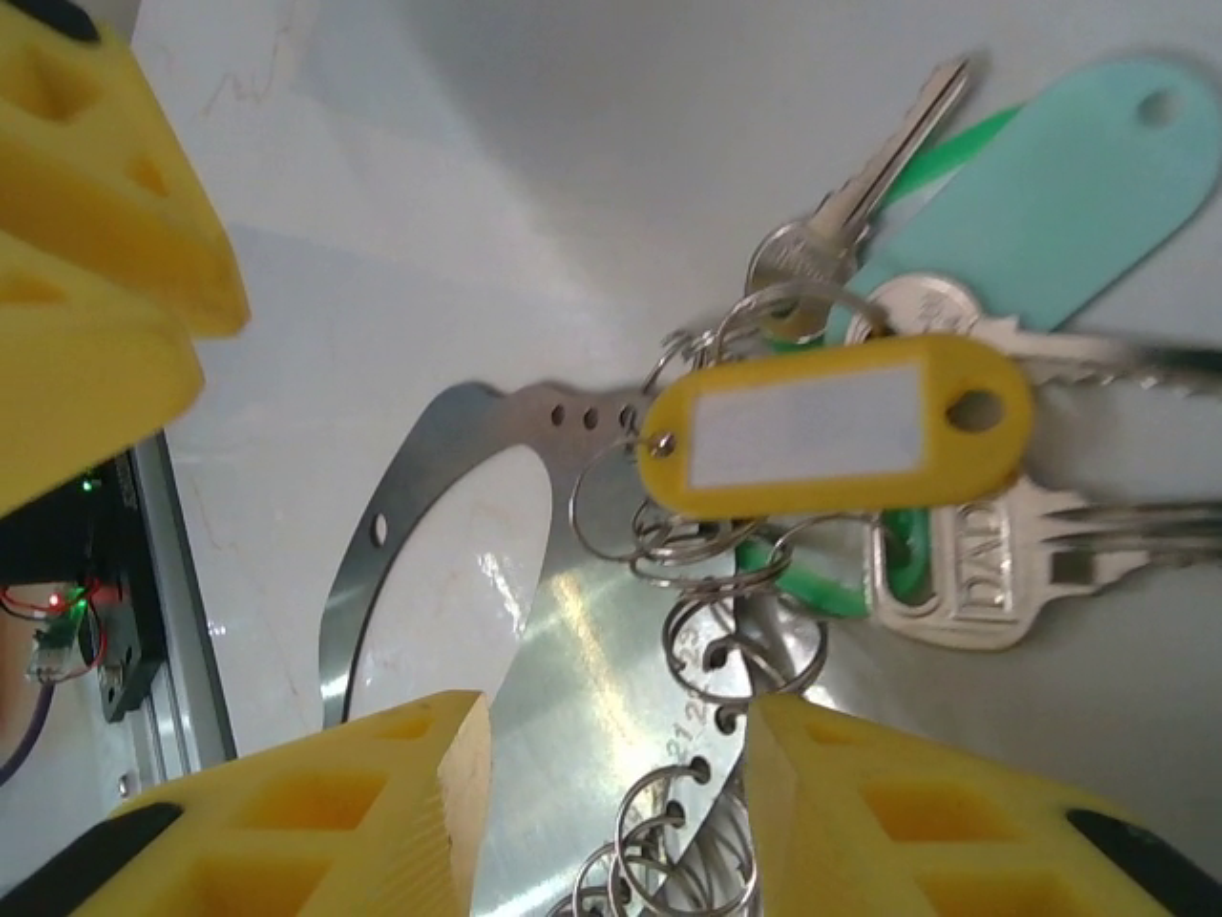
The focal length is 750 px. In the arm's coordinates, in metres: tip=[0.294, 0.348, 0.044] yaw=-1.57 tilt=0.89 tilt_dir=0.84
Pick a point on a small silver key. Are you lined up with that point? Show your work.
Small silver key: at (923, 304)
Where the gripper would land if lowered straight down: (745, 690)
Error right in the picture ≈ 0.029 m
Error up in the picture ≈ 0.055 m
Picture right, in the arm's axes = (cos(yaw), sin(yaw)) = (cos(-1.57), sin(-1.57)) = (0.001, -1.000)
Picture up, in the arm's axes = (-sin(yaw), cos(yaw)) = (1.000, 0.001)
Move = error right × picture right + error up × picture up = 0.029 × (0.001, -1.000) + 0.055 × (1.000, 0.001) = (0.055, -0.029) m
Goal = tip + move = (0.294, 0.348) + (0.055, -0.029) = (0.349, 0.319) m
Length of the move = √(0.055² + (-0.029)²) = 0.062 m
Lined up (within 0.02 m)? 0.062 ≥ 0.02, so no
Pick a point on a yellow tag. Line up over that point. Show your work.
Yellow tag: at (892, 421)
Where the gripper would land if lowered straight down: (745, 690)
Error right in the picture ≈ 0.029 m
Error up in the picture ≈ 0.038 m
Picture right, in the arm's axes = (cos(yaw), sin(yaw)) = (cos(-1.57), sin(-1.57)) = (0.001, -1.000)
Picture up, in the arm's axes = (-sin(yaw), cos(yaw)) = (1.000, 0.001)
Move = error right × picture right + error up × picture up = 0.029 × (0.001, -1.000) + 0.038 × (1.000, 0.001) = (0.038, -0.029) m
Goal = tip + move = (0.294, 0.348) + (0.038, -0.029) = (0.332, 0.319) m
Length of the move = √(0.038² + (-0.029)²) = 0.048 m
Already lined up (within 0.02 m)? 0.048 ≥ 0.02, so no
